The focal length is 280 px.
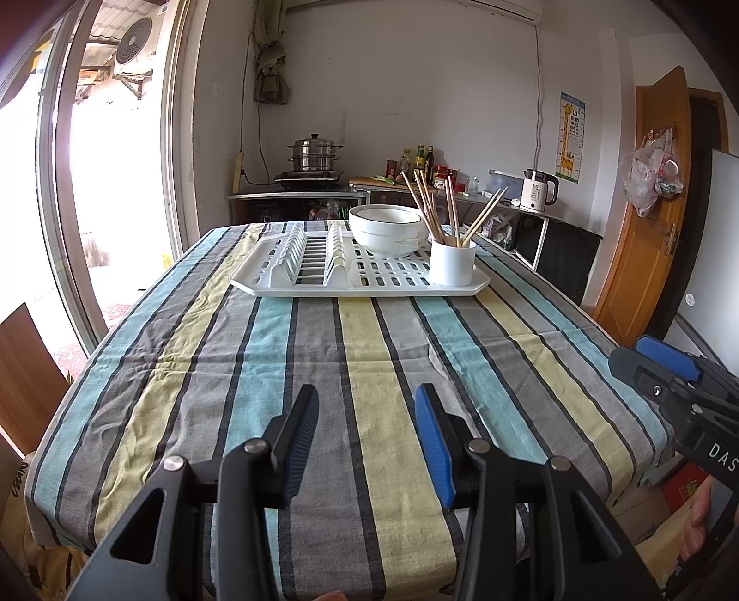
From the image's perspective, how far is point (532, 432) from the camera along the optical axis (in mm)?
201

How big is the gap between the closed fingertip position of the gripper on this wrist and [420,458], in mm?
95

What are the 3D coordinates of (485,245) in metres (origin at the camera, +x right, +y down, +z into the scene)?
(0.297, -0.177, 0.640)

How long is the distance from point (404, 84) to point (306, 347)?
1.843m

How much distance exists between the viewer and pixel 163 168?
0.900 metres

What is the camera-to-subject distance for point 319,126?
149.3 cm

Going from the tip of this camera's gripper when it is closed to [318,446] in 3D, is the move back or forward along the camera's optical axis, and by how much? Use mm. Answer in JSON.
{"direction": "forward", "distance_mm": 60}

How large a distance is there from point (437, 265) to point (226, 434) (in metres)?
0.346

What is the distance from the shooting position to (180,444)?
6.71 inches

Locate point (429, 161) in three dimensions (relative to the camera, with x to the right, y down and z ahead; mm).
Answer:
(397, -967, 1537)

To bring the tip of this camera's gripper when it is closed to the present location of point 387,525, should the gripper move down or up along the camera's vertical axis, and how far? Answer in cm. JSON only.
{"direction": "down", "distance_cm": 9.3}

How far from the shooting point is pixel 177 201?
100.1 centimetres

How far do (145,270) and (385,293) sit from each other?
193.2 centimetres

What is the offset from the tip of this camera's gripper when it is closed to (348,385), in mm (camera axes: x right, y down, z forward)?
(-14, 25, 115)

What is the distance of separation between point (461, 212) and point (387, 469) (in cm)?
186.6

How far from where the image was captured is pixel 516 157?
4.854 feet

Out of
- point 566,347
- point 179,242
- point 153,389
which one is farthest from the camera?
point 179,242

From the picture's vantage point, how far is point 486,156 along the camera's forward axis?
1.504 m

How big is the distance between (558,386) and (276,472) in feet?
0.974

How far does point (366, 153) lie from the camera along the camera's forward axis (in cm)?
157.5

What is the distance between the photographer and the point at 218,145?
3.483 feet

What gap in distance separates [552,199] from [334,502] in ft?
5.533

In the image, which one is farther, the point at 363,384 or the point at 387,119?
the point at 387,119

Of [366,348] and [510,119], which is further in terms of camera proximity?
[510,119]

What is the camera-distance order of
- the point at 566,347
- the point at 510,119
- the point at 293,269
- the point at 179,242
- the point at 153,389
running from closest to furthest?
the point at 153,389, the point at 566,347, the point at 293,269, the point at 179,242, the point at 510,119

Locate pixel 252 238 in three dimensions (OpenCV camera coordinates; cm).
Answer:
(-25.2, -17.7, 58.6)

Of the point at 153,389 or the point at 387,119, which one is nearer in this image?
the point at 153,389
